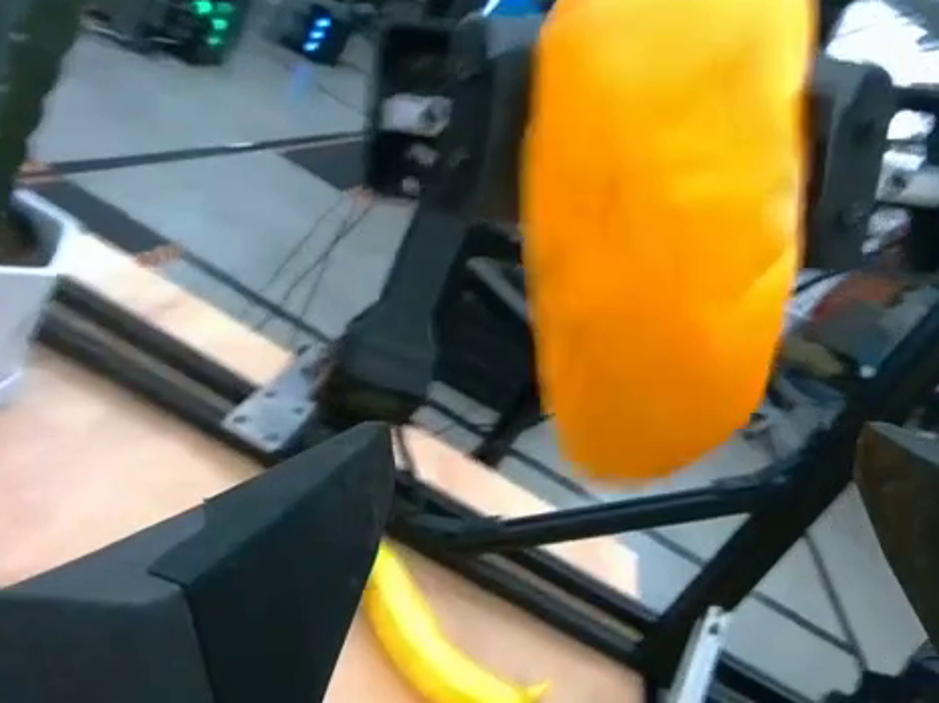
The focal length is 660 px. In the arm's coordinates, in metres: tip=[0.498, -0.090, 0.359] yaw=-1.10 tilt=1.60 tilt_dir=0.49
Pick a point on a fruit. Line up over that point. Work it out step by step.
Fruit: at (674, 218)
Spot straight below the gripper: below the picture
Offset right in the picture ≈ -0.013 m
Offset up in the picture ≈ 0.016 m
Picture right, in the arm's axes = (cos(yaw), sin(yaw)) = (cos(-1.10), sin(-1.10)) = (0.454, -0.891)
Picture up, in the arm's axes = (-sin(yaw), cos(yaw)) = (0.891, 0.454)
Move = offset right × picture right + offset up × picture up = -0.013 × (0.454, -0.891) + 0.016 × (0.891, 0.454) = (0.008, 0.019) m
New position = tip + move = (0.498, -0.090) + (0.008, 0.019) = (0.506, -0.071) m
Distance to move = √(0.008² + 0.019²) = 0.021 m
Already lined up (within 0.02 m)? 0.021 ≥ 0.02, so no
